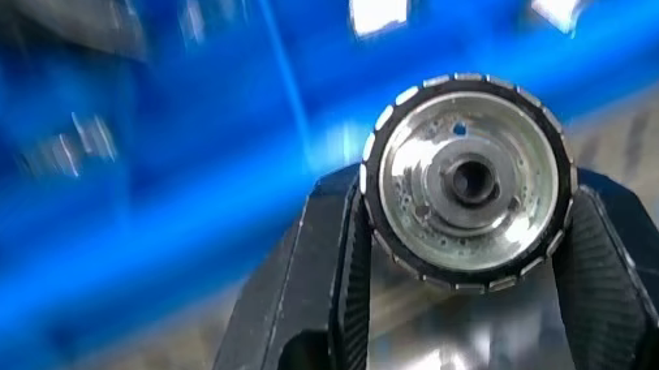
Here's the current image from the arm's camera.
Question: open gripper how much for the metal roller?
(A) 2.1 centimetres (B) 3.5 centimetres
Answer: B

